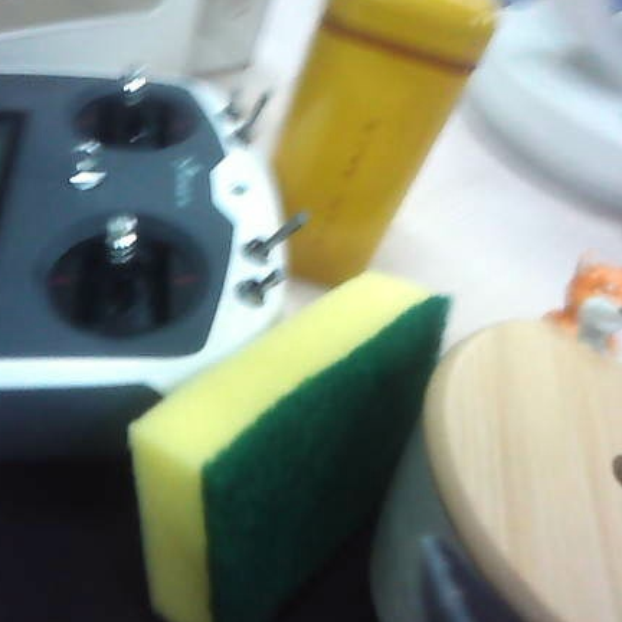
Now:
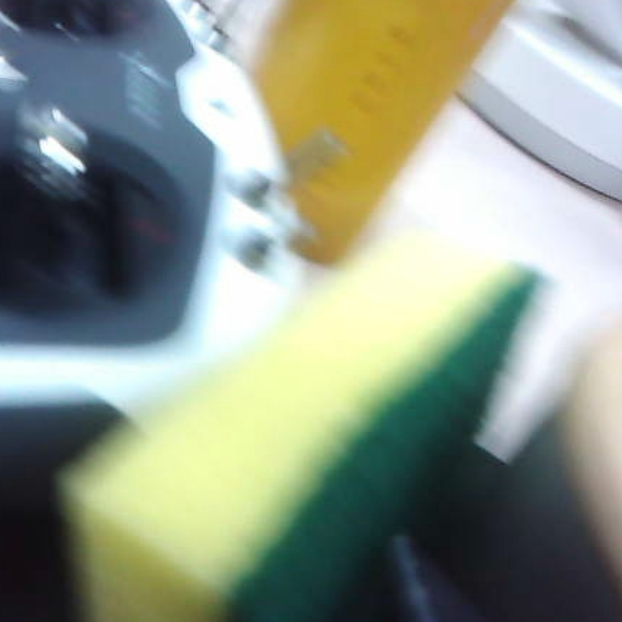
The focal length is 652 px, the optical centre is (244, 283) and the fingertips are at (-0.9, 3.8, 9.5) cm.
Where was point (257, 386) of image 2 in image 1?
[231, 373]
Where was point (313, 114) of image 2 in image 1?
[314, 184]
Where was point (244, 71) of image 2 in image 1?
[262, 161]
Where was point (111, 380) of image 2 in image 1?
[157, 374]
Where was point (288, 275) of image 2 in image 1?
[275, 304]
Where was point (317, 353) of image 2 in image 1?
[272, 353]
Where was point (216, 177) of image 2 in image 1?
[232, 245]
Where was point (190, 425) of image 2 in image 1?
[191, 394]
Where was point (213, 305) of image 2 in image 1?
[222, 327]
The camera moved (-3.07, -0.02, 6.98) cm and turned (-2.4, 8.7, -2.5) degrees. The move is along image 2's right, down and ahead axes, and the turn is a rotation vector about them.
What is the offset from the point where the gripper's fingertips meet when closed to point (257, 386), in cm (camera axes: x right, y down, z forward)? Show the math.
Match in image 1: (231, 373)
Lens distortion: small
Corrected for the turn = (231, 373) rotated by (2.4, -8.7, 2.5) degrees = (128, 344)
Parallax in x = 128 − 257 = -129 px
Pixels from centre = 128 − 244 = -116 px
Depth = (focal length × move right − pixels from centre × move ahead) ÷ parallax = (652 × (-3.07) − (-116) × 6.98) ÷ (-129) = (-2001.64 − (-809.68)) ÷ (-129) = -1191.96 ÷ (-129) = 9.2 cm
Right of the camera = (x − centre x) × depth ÷ focal length = (257 − 244) × 9.2 ÷ 652 = 0.2 cm
Down from the camera = (y − centre y) × depth ÷ focal length = (386 − 283) × 9.2 ÷ 652 = 1.5 cm
From the fingertips = (right, down, depth) − fingertips = (0.2, 1.5, 9.2) − (-0.9, 3.8, 9.5) = (1.1, -2.3, -0.3) cm
Between the fingers? no
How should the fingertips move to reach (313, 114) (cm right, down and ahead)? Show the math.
Match in image 1: (314, 184)
Lens distortion: small
Corrected for the turn = (314, 184) rotated by (2.4, -8.7, 2.5) degrees = (220, 157)
Parallax in x = 220 − 313 = -93 px
Pixels from centre = 220 − 244 = -24 px
Depth = (focal length × move right − pixels from centre × move ahead) ÷ parallax = (652 × (-3.07) − (-24) × 6.98) ÷ (-93) = (-2001.64 − (-167.52)) ÷ (-93) = -1834.12 ÷ (-93) = 19.7 cm
Right of the camera = (x − centre x) × depth ÷ focal length = (313 − 244) × 19.7 ÷ 652 = 2.1 cm
Down from the camera = (y − centre y) × depth ÷ focal length = (114 − 283) × 19.7 ÷ 652 = -5.1 cm
From the fingertips = (right, down, depth) − fingertips = (2.1, -5.1, 19.7) − (-0.9, 3.8, 9.5) = (3.0, -8.9, 10.2) cm
Between the fingers? no
